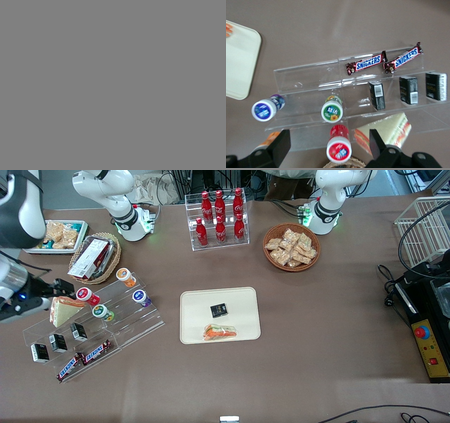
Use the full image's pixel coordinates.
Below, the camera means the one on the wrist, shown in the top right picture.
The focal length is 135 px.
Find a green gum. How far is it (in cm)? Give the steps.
Position in the image: (332, 111)
Endpoints: (322, 108), (342, 108)
Apparent size = 342 - 322 = 20 px
Real size ≈ 5.0 cm
Depth = focal length · real size / apparent size = 135 · 5.0 / 20 = 33.8 cm
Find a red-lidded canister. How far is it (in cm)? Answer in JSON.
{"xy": [338, 148], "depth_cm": 29.2}
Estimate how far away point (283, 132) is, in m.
0.13
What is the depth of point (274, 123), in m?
0.53
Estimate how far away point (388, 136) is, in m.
0.30
